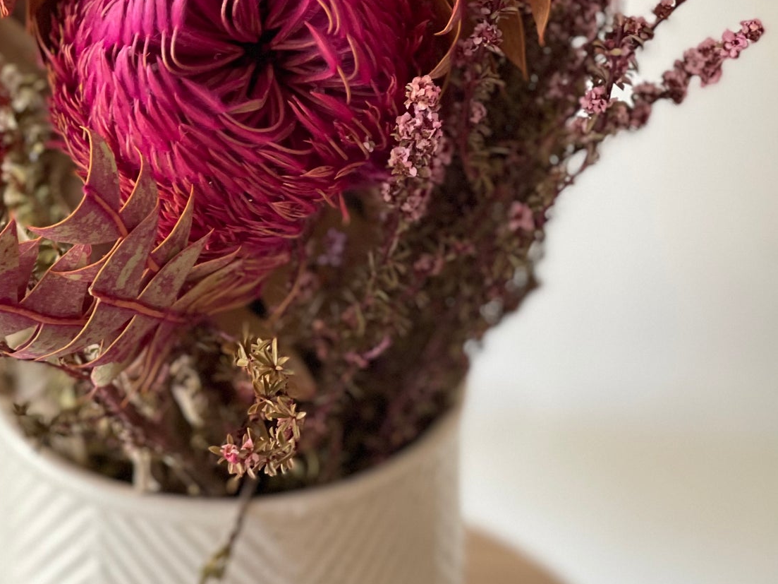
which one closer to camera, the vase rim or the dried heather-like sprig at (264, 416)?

dried heather-like sprig

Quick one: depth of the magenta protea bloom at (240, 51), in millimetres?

420

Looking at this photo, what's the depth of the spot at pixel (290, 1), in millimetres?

420

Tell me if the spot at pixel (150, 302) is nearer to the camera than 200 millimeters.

Nope

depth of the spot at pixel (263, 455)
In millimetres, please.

406

